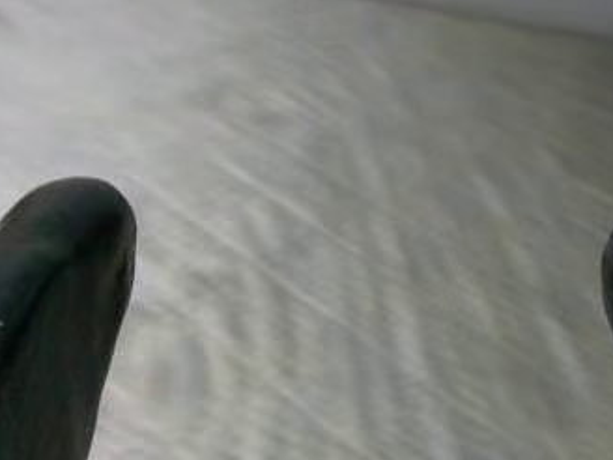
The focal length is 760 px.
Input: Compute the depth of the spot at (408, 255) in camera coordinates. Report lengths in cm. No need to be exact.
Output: 74 cm.
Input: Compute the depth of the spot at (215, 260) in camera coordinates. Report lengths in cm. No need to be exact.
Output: 67 cm.
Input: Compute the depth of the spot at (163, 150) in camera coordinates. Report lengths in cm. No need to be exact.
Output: 80 cm.
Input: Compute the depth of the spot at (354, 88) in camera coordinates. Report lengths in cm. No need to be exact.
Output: 103 cm.
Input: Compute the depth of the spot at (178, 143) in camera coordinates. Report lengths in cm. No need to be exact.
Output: 82 cm.
